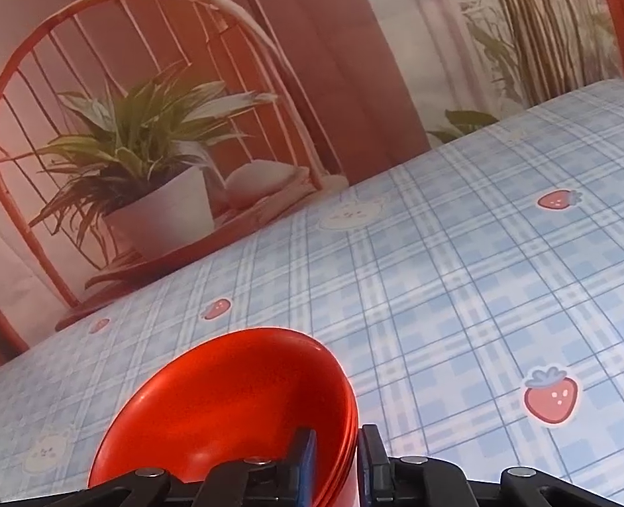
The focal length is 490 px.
Distance of the spot at (11, 197) from the lens?
roughly 57.2 centimetres
dist the printed backdrop seen at (26, 24) to the spot at (11, 342)?
roughly 47.8 centimetres
What's the distance from my viewpoint to the spot at (540, 75)?
roughly 54.1 centimetres
Let me know the depth of the printed backdrop seen at (26, 24).
roughly 46.7 centimetres
Is the distance from the camera to the spot at (583, 456) smaller than the distance from the camera to the spot at (209, 300)?
yes
